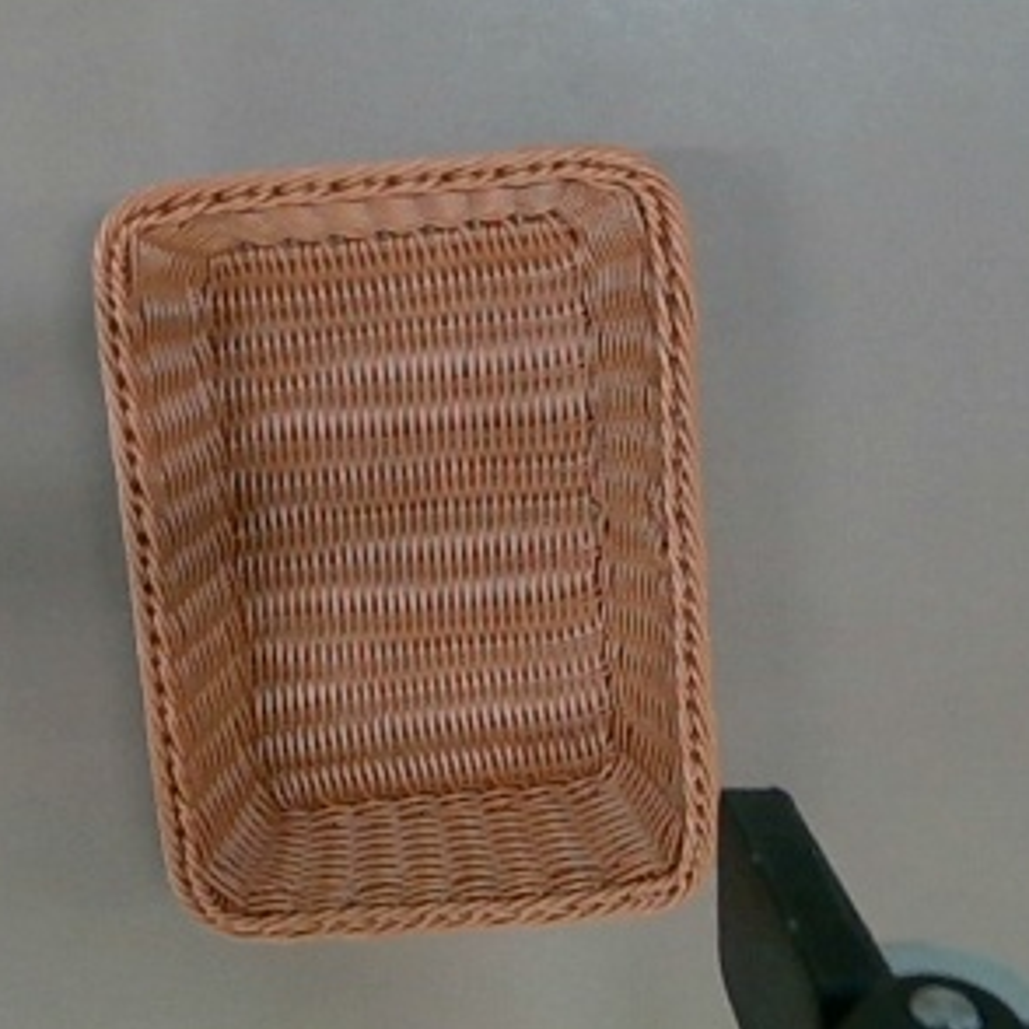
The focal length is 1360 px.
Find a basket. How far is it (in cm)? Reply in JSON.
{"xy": [407, 386], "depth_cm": 62.2}
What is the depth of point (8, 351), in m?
0.629
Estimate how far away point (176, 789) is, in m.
0.592
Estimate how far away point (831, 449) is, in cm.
62.5
